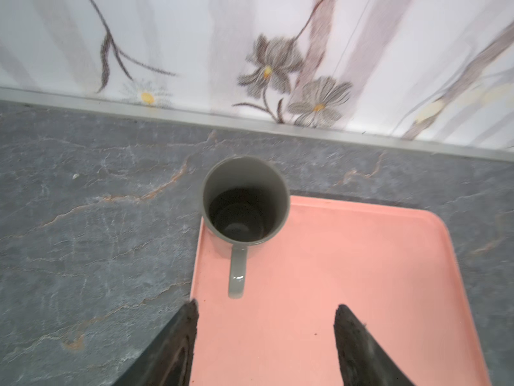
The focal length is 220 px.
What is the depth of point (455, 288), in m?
0.318
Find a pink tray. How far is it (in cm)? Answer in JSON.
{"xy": [367, 256], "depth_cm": 31.3}
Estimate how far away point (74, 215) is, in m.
0.265
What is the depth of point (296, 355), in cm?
25.2
